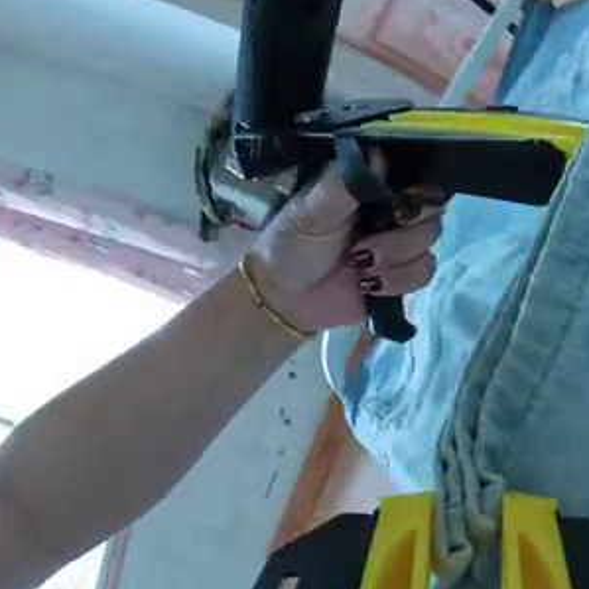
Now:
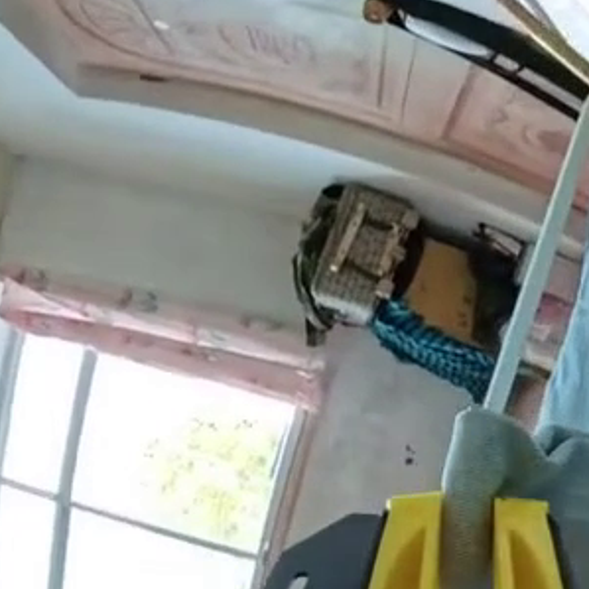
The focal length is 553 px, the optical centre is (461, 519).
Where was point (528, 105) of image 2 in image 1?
[458, 7]
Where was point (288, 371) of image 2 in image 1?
[176, 267]
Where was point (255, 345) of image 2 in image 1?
[146, 238]
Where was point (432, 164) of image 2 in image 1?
[353, 65]
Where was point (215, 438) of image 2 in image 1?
[94, 333]
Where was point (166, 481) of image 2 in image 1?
[40, 377]
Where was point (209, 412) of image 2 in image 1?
[92, 306]
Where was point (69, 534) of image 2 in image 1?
out of view
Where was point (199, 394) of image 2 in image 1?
[84, 287]
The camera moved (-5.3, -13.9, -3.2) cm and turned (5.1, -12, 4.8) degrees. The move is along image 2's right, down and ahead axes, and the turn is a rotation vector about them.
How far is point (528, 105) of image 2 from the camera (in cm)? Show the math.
Match in image 1: (458, 7)
Lens distortion: too large to triangulate
Depth ≈ 119.0 cm
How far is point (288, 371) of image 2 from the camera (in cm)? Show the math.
Match in image 1: (176, 267)
Lens distortion: too large to triangulate
Depth ≈ 266.6 cm
